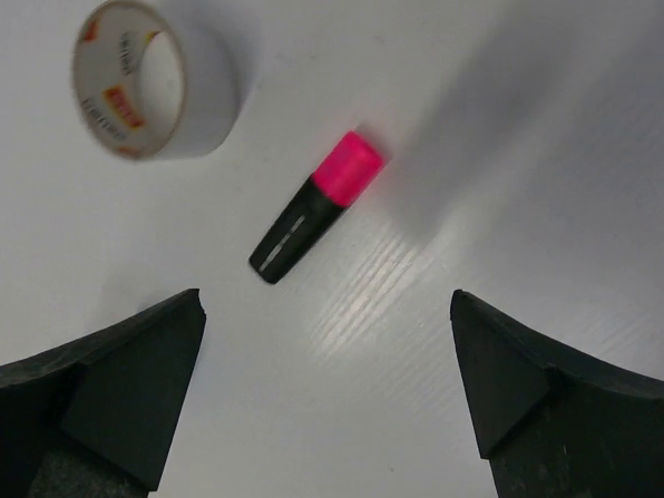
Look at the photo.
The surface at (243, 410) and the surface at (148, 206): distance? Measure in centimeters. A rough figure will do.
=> My estimate is 16 cm.
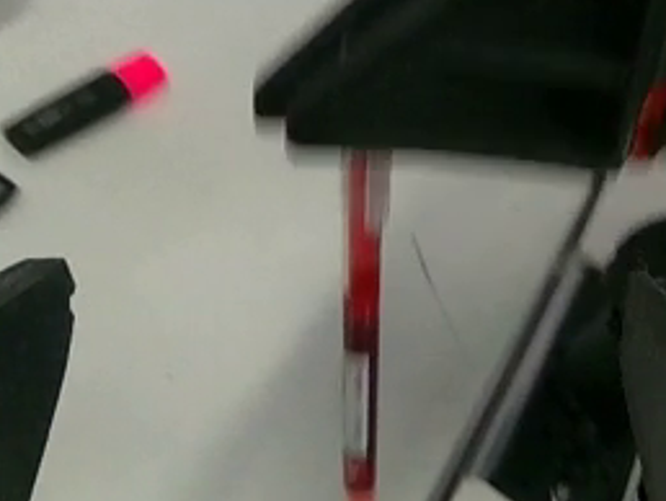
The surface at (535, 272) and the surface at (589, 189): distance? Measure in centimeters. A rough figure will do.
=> My estimate is 11 cm.
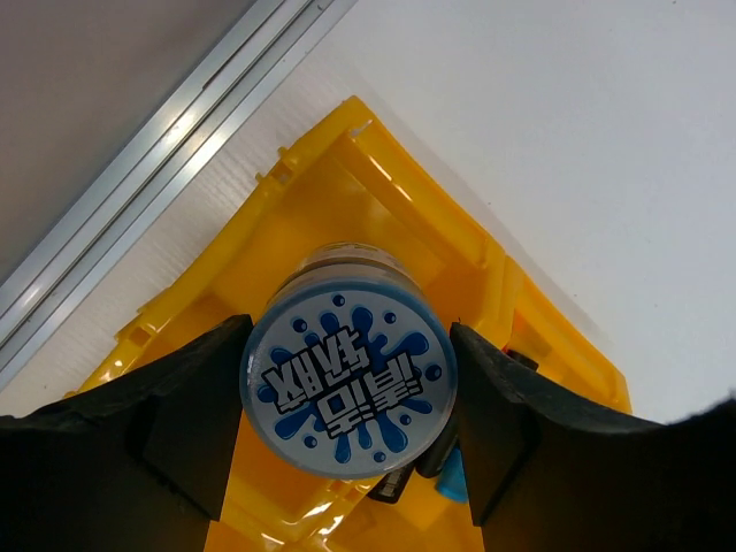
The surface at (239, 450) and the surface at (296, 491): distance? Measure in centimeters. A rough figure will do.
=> My estimate is 3 cm.
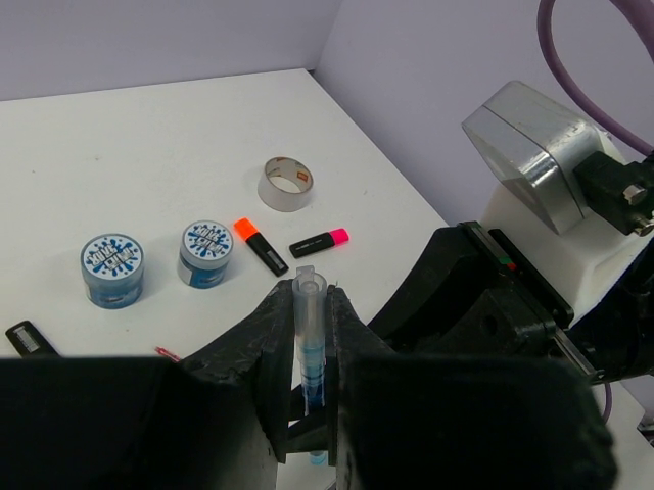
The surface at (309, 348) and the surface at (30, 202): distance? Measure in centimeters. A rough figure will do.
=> My estimate is 54 cm.
